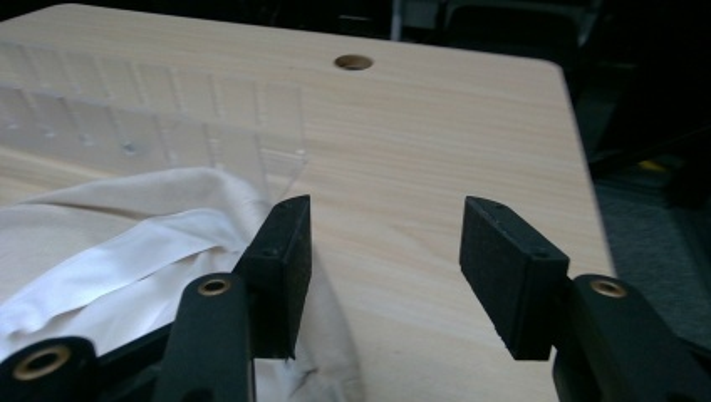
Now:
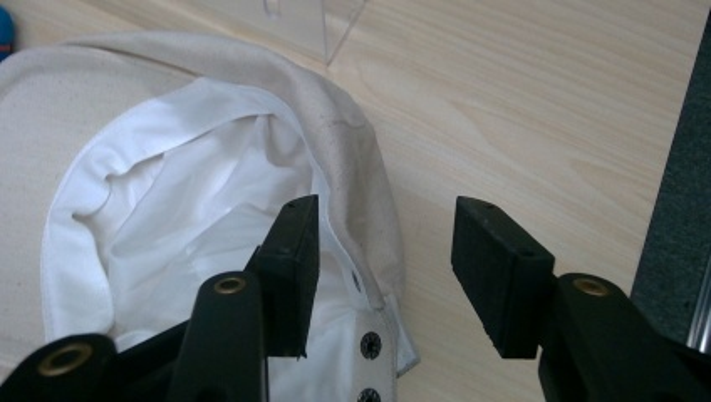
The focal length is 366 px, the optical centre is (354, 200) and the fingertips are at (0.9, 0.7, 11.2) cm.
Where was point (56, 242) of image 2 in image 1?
out of view
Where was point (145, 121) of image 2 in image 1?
[78, 271]
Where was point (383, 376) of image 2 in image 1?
out of view
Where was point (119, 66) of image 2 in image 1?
[64, 217]
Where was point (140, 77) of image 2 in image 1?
[82, 227]
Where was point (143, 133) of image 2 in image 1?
[73, 283]
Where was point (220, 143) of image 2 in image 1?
[156, 280]
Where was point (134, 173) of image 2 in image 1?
[51, 328]
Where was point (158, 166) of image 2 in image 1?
[83, 313]
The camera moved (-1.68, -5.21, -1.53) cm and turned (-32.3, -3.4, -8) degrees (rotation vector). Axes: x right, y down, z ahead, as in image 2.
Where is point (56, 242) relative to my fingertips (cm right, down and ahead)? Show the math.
Same point in image 1: out of view, so can't triangulate
Depth ≈ 20.2 cm
Right of the camera ≈ -16.7 cm
Down from the camera ≈ 2.3 cm
Offset = (right, down, depth) − fingertips = (-16.7, 2.3, 20.2) − (0.9, 0.7, 11.2) = (-17.6, 1.6, 9.0) cm
Between the fingers? no
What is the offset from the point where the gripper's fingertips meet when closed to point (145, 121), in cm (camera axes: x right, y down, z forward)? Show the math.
Same point in image 1: (78, 271)
Lens distortion: small
Without the rotation = (78, 271) rotated by (32.3, 3.4, 8) degrees = (97, 18)
Shift in y = 18 − 121 = -103 px
Pixels from centre = 18 − 200 = -182 px
Depth = (focal length × move down − pixels from centre × move ahead) ÷ shift = (366 × (-5.21) − (-182) × (-1.53)) ÷ (-103) = (-1906.86 − 278.46) ÷ (-103) = -2185.32 ÷ (-103) = 21.2 cm
Right of the camera ≈ -12.2 cm
Down from the camera ≈ -4.7 cm
Offset = (right, down, depth) − fingertips = (-12.2, -4.7, 21.2) − (0.9, 0.7, 11.2) = (-13.1, -5.4, 10.0) cm
Between the fingers? no
